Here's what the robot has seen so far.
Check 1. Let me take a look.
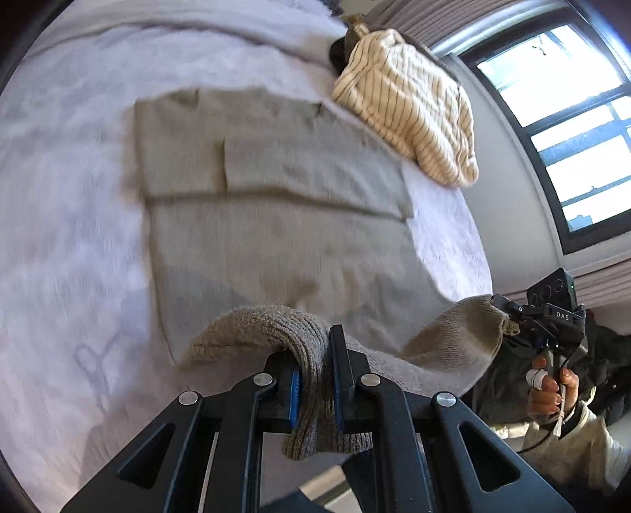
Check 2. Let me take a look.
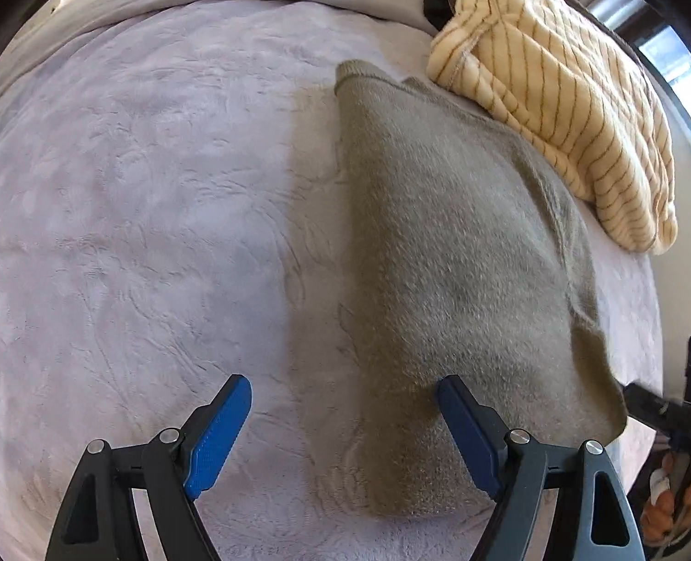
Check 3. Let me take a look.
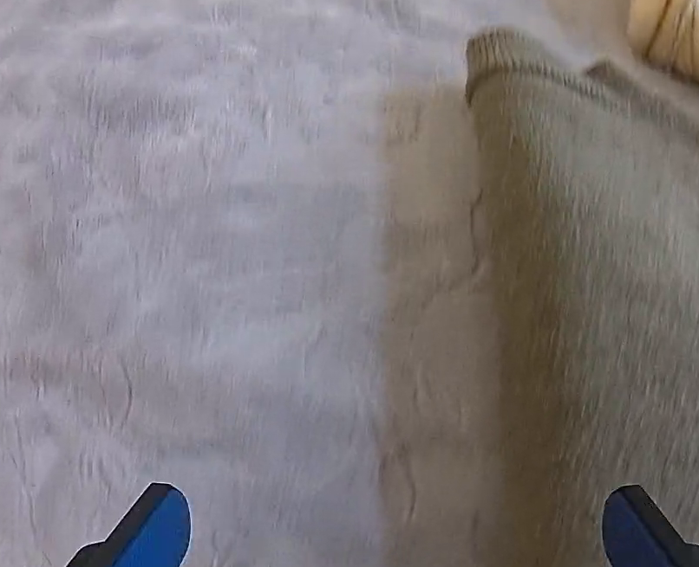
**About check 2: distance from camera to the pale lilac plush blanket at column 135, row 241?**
It's 0.135 m away.

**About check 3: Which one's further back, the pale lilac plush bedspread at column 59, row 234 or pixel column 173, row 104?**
Farther: pixel column 173, row 104

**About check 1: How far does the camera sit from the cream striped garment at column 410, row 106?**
Depth: 0.447 m.

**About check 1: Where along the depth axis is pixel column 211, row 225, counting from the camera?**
It's about 0.259 m away.

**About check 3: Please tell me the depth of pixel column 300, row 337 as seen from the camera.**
0.181 m or so.

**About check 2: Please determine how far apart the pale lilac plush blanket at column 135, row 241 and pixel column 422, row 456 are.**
Best guess: 0.196 m.

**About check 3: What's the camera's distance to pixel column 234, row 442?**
It's about 0.166 m away.

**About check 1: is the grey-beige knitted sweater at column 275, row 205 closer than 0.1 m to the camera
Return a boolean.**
False

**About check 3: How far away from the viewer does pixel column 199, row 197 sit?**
Close to 0.206 m.

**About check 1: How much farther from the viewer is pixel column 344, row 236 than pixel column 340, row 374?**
Looks like 0.283 m.

